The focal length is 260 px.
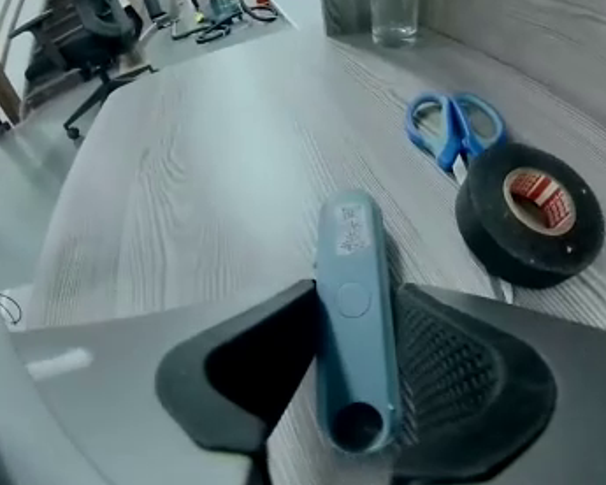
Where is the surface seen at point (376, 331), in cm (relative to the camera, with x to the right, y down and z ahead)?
(2.7, 3.5, 10.3)

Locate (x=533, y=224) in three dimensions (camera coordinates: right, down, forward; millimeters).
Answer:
(98, -1, 91)

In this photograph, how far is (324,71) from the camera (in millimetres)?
229

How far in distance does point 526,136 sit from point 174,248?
245 mm

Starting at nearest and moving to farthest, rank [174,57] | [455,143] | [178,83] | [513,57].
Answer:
1. [455,143]
2. [513,57]
3. [178,83]
4. [174,57]

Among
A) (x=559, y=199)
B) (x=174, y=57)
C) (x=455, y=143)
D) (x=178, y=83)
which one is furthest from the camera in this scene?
(x=174, y=57)

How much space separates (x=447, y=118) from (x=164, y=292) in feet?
0.67

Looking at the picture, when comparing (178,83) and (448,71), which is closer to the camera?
(448,71)

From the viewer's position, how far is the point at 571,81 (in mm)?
127

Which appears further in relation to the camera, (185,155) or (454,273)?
(185,155)

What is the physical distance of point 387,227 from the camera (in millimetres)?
135

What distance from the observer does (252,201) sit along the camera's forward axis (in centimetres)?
16.5

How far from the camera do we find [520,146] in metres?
0.11

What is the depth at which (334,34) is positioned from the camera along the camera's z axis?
274mm

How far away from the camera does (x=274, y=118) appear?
0.20 m

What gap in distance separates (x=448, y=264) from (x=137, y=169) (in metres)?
0.23

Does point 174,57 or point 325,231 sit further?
point 174,57

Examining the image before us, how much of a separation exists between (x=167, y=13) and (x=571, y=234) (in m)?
3.83

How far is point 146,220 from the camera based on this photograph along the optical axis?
17.6 cm

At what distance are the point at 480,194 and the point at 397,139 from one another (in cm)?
8.0

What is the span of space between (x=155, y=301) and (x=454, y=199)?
17.2 centimetres

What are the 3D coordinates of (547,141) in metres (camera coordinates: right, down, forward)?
(0.172, -0.059, 0.130)

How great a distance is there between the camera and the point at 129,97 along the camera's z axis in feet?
0.97
